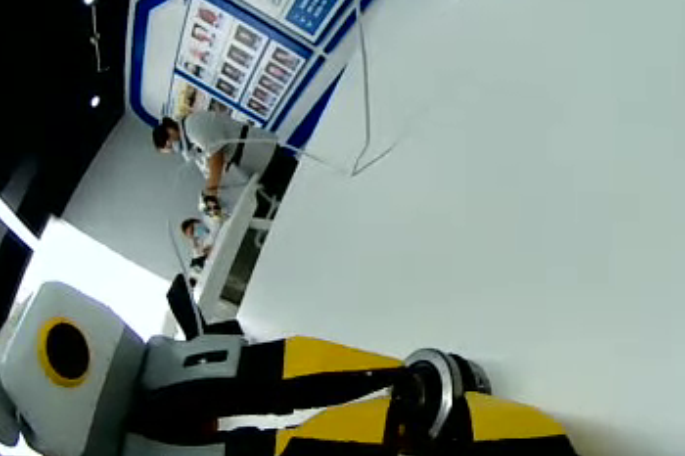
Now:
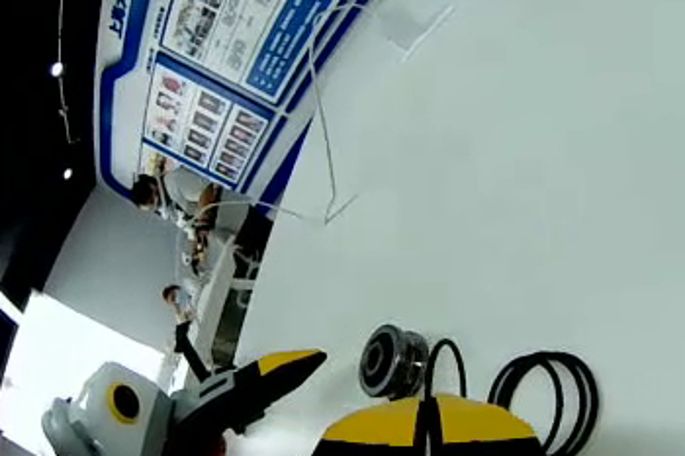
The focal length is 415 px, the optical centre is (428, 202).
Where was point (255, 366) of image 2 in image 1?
moved
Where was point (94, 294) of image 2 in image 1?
[115, 222]
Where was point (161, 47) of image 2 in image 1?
out of view
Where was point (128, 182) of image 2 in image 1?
[156, 113]
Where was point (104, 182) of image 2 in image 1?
[133, 111]
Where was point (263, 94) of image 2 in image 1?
[302, 32]
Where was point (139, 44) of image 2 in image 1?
out of view
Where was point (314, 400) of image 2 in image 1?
hidden
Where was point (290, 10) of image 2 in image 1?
out of view
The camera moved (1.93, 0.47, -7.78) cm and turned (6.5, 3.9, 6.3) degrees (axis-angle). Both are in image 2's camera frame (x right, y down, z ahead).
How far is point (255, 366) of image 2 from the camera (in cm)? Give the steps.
Match in image 1: it moved, so can't triangulate
Estimated depth ≈ 24.2 cm
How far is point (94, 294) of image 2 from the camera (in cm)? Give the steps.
Match in image 1: (115, 222)
Lens distortion: too large to triangulate
Estimated depth ≈ 339.3 cm
